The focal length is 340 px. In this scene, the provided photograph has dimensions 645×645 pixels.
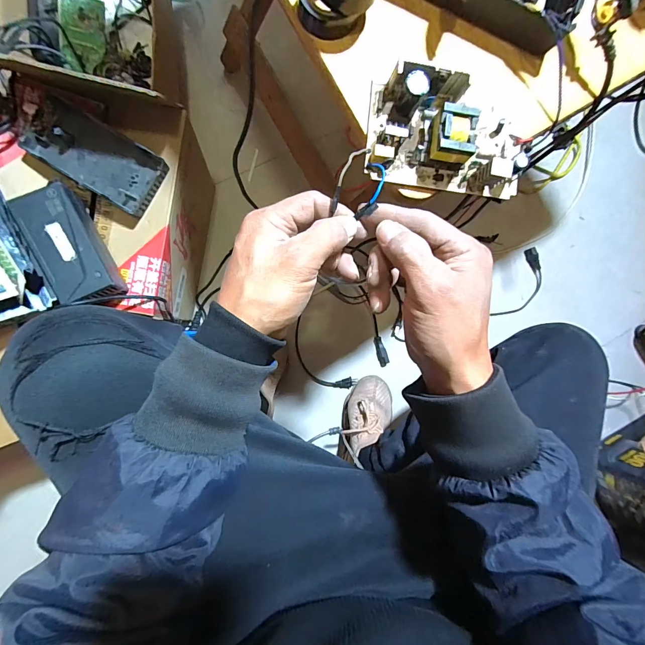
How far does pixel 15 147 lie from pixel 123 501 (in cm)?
53.1

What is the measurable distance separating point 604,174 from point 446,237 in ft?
3.098

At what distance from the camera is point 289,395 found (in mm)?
793

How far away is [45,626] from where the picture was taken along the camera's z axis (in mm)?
193

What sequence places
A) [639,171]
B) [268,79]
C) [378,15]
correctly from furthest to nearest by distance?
[639,171] → [268,79] → [378,15]

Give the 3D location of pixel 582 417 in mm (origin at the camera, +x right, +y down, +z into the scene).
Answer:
(321, 117, 420)

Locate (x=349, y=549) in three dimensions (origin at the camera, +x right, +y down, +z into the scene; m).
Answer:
(0.027, 0.225, 0.339)

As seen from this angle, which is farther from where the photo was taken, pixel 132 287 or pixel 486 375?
pixel 132 287

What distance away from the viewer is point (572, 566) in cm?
23.4

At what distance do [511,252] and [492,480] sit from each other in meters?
0.767

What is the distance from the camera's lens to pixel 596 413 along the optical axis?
0.429 metres

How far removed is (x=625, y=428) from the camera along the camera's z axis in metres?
0.918

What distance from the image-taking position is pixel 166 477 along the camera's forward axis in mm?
214

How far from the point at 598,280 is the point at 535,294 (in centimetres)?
17.7

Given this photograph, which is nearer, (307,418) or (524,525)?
(524,525)

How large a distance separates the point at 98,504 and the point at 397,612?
245 millimetres

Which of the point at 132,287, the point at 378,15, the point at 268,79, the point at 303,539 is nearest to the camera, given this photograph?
the point at 378,15

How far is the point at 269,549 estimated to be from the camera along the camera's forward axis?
0.316 metres

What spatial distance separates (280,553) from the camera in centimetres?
32.1

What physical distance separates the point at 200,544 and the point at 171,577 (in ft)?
0.087

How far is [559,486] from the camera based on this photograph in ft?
0.766

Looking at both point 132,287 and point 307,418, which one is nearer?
point 132,287

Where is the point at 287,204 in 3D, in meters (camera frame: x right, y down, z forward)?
(-0.025, -0.085, 0.246)
